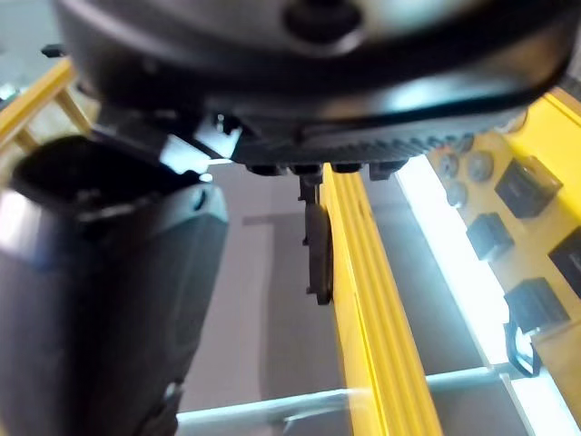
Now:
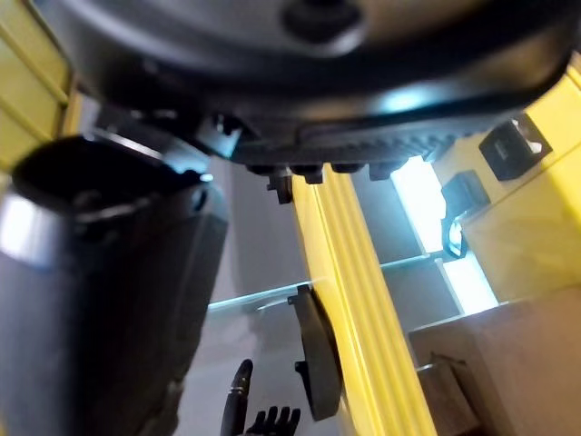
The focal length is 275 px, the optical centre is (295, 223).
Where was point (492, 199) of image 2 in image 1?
[572, 316]
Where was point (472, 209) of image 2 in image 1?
[547, 325]
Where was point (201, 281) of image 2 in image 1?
on the gripper
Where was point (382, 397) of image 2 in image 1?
out of view
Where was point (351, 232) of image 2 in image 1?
[415, 413]
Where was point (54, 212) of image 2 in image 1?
on the gripper
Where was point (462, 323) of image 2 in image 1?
out of view
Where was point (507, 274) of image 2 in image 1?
out of view
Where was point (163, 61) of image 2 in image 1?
on the gripper
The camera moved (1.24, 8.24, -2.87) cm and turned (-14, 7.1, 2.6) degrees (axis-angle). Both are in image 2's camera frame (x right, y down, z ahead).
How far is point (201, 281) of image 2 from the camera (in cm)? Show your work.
Match in image 1: it moves with the camera, so can't triangulate
Estimated depth ≈ 6.3 cm
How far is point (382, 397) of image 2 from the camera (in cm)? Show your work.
Match in image 1: out of view, so can't triangulate
Estimated depth ≈ 24.5 cm
